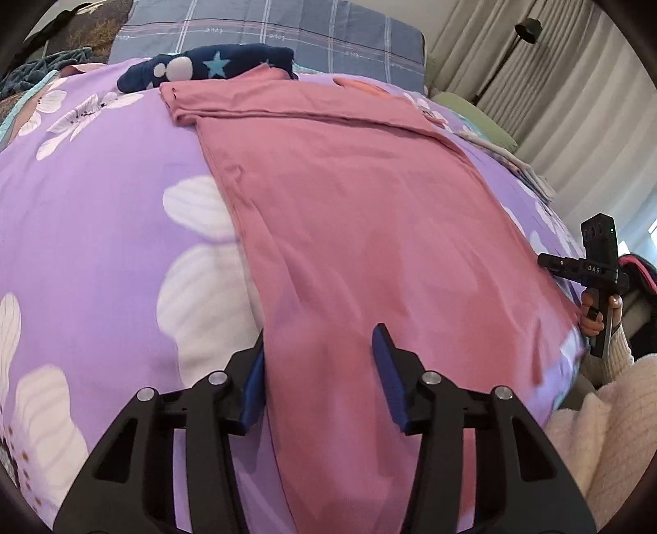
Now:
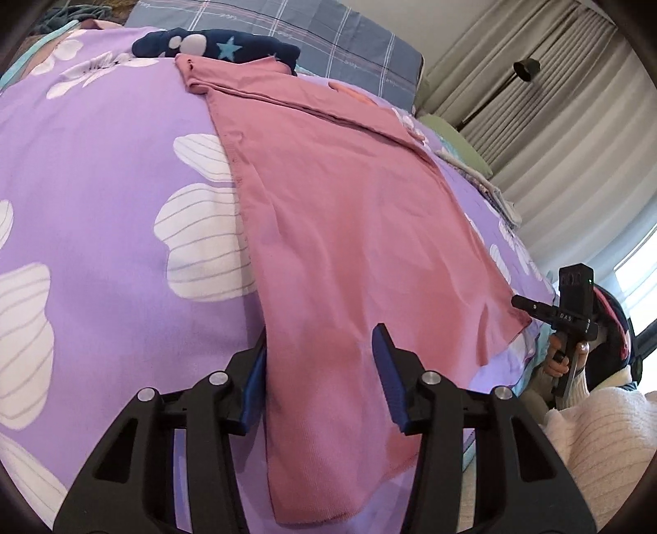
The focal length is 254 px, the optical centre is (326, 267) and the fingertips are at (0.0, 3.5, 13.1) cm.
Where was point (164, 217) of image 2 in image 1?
[166, 301]
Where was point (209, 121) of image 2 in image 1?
[202, 158]
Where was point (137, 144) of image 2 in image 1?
[125, 207]
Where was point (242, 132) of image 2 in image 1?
[238, 164]
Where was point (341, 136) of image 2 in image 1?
[354, 140]
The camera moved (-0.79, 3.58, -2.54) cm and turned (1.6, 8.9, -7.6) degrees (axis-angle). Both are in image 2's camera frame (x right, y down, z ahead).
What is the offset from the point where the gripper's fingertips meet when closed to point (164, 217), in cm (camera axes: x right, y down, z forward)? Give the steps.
In image 1: (166, 301)
Lens distortion: too large to triangulate
Depth ≈ 12.0 cm
Right of the camera ≈ -9.1 cm
Down from the camera ≈ -2.8 cm
Offset = (right, down, depth) − fingertips = (-9.1, -2.8, 12.0) − (0.0, 3.5, 13.1) = (-9.1, -6.3, -1.1) cm
Between the fingers? no
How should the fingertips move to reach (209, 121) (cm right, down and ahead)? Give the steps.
In image 1: (202, 158)
Lens distortion: too large to triangulate
Depth ≈ 18.8 cm
Right of the camera ≈ -10.8 cm
Down from the camera ≈ -13.4 cm
Offset = (right, down, depth) − fingertips = (-10.8, -13.4, 18.8) − (0.0, 3.5, 13.1) = (-10.8, -16.9, 5.7) cm
Between the fingers? no
